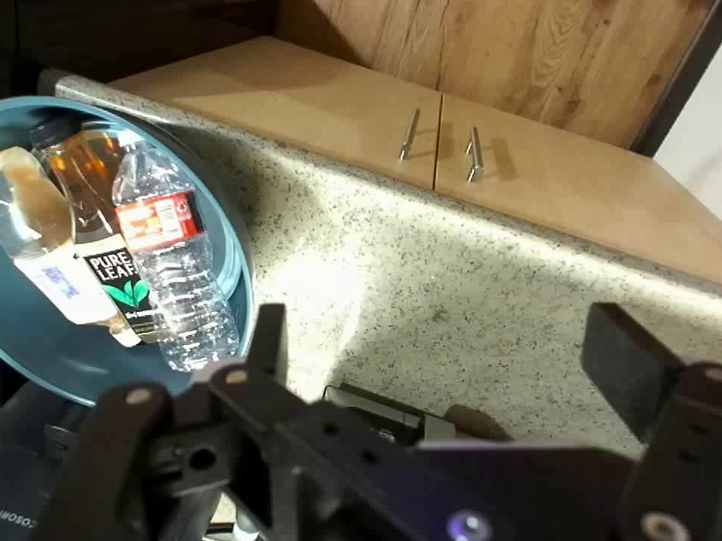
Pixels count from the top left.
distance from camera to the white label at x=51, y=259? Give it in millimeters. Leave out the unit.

473

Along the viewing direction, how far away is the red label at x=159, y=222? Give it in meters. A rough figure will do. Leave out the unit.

0.42

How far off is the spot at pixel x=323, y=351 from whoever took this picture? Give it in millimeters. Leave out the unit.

616

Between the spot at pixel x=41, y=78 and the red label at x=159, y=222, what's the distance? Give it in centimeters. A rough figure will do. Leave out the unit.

23

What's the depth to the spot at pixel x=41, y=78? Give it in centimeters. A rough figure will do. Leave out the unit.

52

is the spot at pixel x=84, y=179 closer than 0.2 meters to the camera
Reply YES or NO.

NO.

